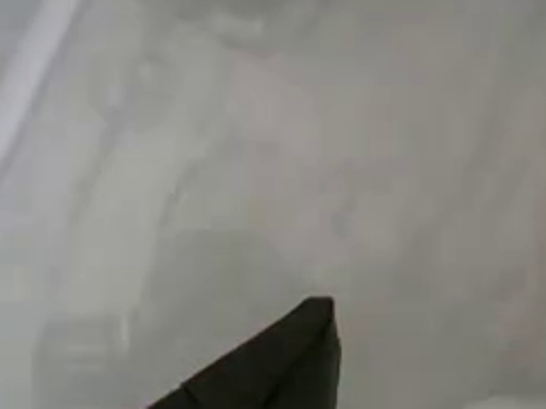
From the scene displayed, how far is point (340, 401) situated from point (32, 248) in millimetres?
85

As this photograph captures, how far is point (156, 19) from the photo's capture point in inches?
7.68

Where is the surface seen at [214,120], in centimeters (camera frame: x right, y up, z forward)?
(-1.4, 2.2, 19.4)

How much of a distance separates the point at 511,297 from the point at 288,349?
12.7 centimetres

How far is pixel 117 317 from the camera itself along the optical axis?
0.611 feet

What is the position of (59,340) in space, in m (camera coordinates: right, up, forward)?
(-0.050, -0.033, 0.185)

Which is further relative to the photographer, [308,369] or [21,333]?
[21,333]

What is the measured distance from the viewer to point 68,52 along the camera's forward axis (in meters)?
0.19

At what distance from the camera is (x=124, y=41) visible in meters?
0.19

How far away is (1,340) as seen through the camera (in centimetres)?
18.4

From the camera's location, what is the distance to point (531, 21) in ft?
0.67

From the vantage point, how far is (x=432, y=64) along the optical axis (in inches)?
7.89

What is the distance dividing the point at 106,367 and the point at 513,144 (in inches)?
4.83

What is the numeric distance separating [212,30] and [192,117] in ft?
0.08

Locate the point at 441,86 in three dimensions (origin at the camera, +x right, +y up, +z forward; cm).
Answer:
(4.7, 3.3, 20.0)

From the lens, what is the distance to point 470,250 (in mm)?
196

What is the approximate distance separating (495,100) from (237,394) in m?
0.15

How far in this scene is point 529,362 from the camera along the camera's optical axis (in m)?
0.19

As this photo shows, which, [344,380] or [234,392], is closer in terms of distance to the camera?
[234,392]

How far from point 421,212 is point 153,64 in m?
0.08

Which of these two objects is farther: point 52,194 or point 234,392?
point 52,194
